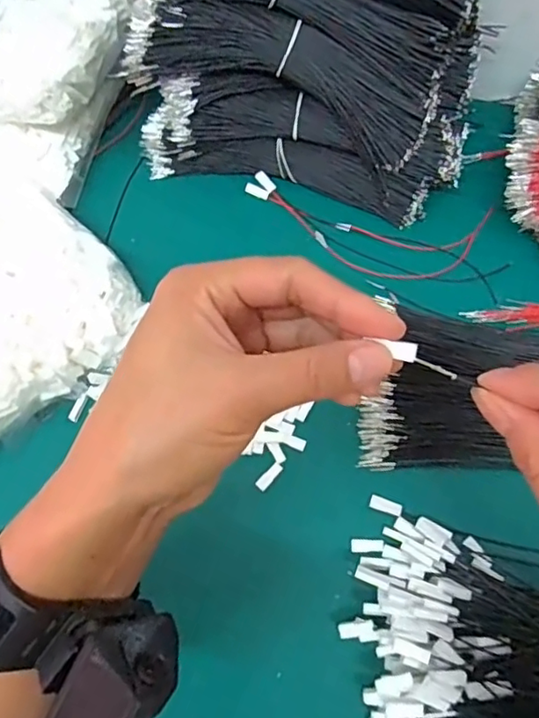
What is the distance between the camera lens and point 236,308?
0.711 ft

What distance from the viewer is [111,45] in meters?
0.450

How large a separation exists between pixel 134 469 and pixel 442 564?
0.725ft

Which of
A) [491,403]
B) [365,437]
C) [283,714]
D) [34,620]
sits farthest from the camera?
[365,437]

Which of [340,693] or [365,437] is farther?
[365,437]

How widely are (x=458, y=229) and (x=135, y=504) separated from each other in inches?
13.68

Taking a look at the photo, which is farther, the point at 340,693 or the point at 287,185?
the point at 287,185

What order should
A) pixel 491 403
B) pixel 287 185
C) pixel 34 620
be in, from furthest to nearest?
1. pixel 287 185
2. pixel 34 620
3. pixel 491 403

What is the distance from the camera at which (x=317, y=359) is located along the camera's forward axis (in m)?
0.206

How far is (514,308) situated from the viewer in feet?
1.384

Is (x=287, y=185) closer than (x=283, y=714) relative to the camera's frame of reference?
No

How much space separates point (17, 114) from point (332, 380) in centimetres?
35.2

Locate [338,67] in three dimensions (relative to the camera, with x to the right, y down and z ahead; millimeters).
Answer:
(50, -211, 412)

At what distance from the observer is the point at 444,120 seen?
43.0cm

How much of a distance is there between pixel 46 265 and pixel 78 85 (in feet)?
0.462

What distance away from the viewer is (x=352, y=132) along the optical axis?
1.400 ft

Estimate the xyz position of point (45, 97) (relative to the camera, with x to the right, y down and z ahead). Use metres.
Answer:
(-0.161, -0.188, 0.412)

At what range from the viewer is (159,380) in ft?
0.668

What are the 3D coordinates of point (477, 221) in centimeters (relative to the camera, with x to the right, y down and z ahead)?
(16.3, -10.8, 45.5)

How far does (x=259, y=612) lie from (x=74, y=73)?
386 mm

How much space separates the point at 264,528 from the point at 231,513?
2.2cm

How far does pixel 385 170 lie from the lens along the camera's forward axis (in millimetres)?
425

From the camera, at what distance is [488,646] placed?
0.330 m
